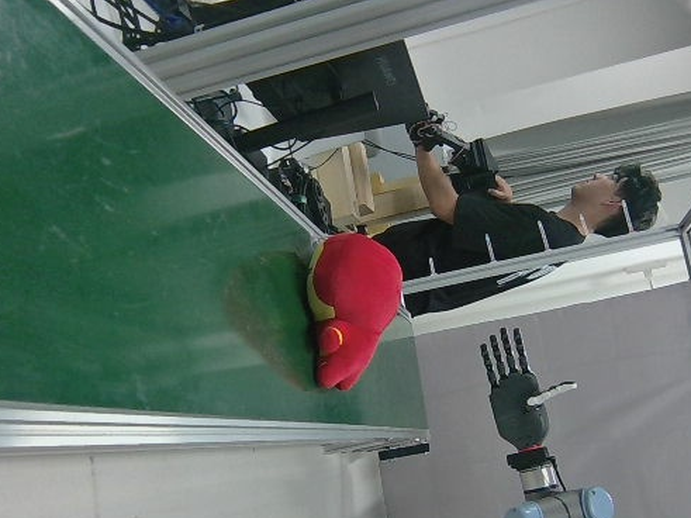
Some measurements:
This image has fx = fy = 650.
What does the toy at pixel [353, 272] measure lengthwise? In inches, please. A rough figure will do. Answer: 8 in
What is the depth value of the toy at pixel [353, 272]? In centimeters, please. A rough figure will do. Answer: 79 cm
